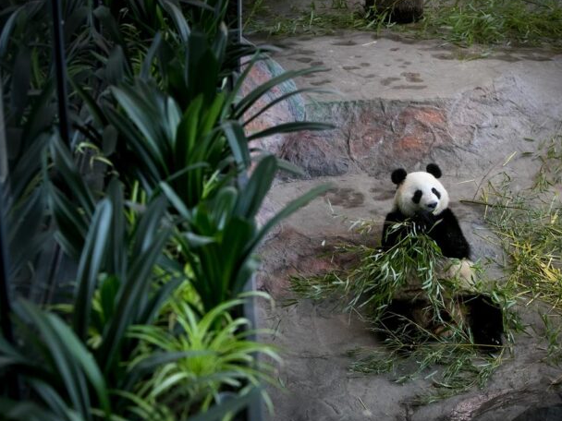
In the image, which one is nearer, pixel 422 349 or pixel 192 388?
pixel 192 388

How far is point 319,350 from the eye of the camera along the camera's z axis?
435 centimetres

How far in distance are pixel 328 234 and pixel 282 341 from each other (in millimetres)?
973

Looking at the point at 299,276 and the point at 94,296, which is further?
the point at 299,276

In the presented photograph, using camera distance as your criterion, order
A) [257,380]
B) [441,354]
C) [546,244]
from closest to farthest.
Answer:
[257,380] → [441,354] → [546,244]

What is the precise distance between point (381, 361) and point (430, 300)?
40 cm

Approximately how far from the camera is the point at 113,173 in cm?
302

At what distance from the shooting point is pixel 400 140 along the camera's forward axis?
6025 millimetres

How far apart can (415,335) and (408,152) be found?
186cm

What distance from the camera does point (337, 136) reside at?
239 inches

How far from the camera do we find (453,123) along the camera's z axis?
608 cm

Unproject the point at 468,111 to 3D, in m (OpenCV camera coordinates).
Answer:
(1.29, -0.69, 6.13)

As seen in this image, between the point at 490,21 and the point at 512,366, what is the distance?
4141mm

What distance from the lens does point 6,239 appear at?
2177 millimetres

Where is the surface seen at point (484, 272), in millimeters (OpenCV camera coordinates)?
(1088, 333, 4744)

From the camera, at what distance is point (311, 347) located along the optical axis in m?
4.36

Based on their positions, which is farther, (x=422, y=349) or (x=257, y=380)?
(x=422, y=349)

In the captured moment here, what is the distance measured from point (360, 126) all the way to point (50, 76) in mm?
3102

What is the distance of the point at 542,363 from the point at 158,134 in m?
2.23

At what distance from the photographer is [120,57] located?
10.9 ft

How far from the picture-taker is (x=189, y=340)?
2.23 m

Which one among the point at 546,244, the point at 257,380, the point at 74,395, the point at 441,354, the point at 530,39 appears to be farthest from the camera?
the point at 530,39

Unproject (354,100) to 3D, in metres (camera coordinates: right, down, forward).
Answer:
(0.50, -0.75, 6.07)
